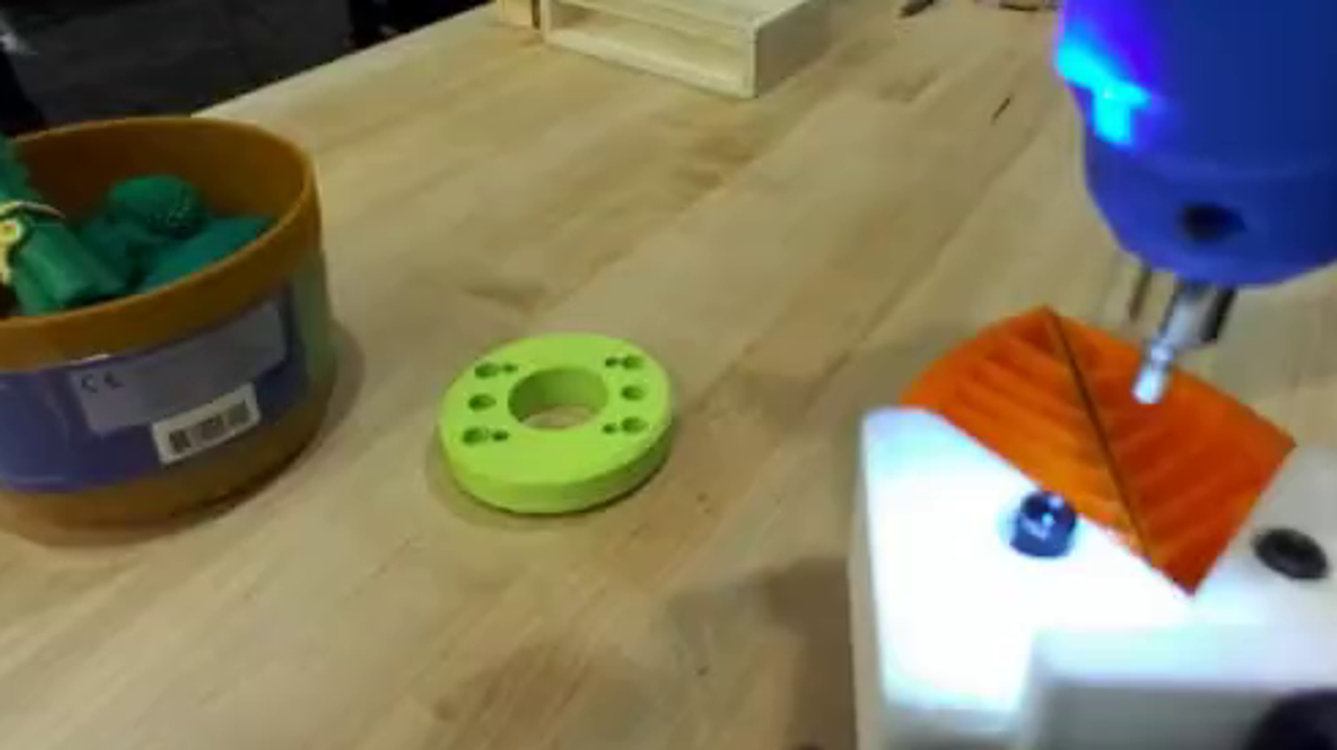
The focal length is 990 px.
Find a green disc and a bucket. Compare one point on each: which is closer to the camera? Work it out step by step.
Green disc: pixel (555, 429), depth ≈ 39.4 cm
Bucket: pixel (143, 399), depth ≈ 31.1 cm
Compare the depths: 31.1 < 39.4
Closer: bucket
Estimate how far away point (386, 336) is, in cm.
44.3
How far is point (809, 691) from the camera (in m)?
0.310
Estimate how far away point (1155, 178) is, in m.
0.103
